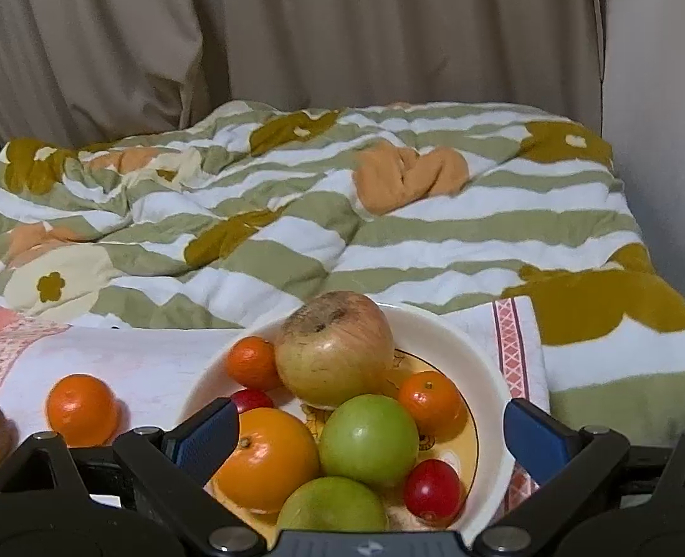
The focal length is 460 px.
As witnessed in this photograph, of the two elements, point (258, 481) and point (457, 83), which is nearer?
point (258, 481)

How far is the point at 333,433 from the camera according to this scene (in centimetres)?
22.7

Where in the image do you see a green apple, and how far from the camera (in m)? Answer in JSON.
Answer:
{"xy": [368, 441], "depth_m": 0.217}

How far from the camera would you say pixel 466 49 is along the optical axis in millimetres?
1182

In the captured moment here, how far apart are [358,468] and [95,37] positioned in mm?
1462

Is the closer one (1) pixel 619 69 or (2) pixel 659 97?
(2) pixel 659 97

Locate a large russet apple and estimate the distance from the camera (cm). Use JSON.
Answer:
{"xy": [333, 347], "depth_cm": 25.0}

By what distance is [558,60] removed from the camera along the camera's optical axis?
44.63 inches

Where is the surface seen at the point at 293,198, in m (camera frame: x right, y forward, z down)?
(-0.092, 0.869, -0.151)

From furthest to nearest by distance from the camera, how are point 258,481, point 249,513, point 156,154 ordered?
point 156,154, point 249,513, point 258,481

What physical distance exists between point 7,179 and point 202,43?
0.665 metres

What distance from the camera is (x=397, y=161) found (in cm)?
85.6

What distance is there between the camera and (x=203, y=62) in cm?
127.2

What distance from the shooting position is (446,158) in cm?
84.2

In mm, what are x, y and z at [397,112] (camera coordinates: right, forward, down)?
(137, 1137, -426)

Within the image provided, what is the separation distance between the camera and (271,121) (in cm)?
115.6

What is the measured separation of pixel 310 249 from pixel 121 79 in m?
1.021

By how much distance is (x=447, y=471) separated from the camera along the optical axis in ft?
0.711

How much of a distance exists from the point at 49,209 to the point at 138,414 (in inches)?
36.15

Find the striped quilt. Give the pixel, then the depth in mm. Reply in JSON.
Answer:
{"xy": [300, 233], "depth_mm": 721}
